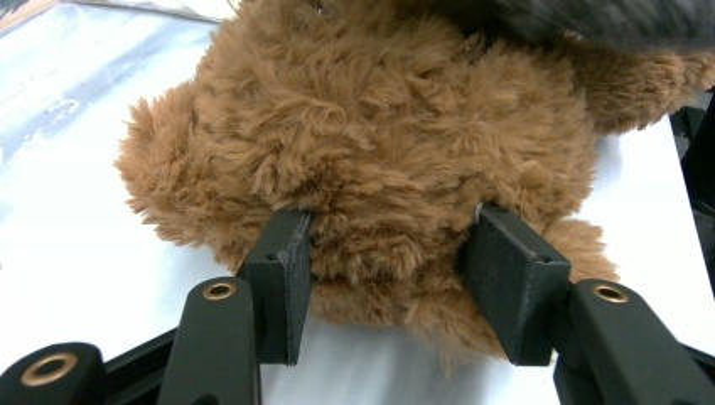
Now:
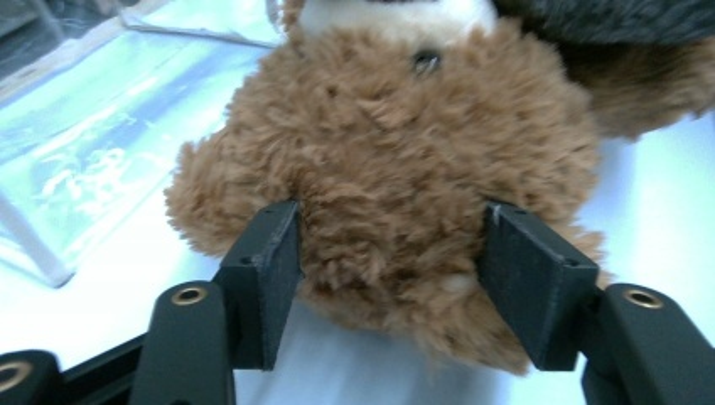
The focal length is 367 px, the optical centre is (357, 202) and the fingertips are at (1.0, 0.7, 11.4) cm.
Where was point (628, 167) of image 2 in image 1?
[617, 158]
